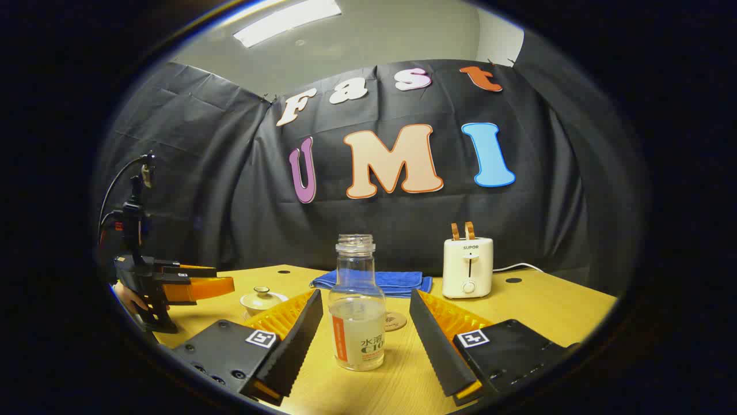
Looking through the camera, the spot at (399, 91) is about 70 cm away.
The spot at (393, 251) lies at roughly 65 cm from the camera.
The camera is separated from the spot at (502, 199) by 51 cm.
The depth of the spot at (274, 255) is 90 cm.
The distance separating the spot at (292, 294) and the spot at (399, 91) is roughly 103 cm.
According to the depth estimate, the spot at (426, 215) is 61 cm from the camera.
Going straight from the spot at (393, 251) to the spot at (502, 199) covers 45 cm.
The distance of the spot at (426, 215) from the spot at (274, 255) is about 82 cm.
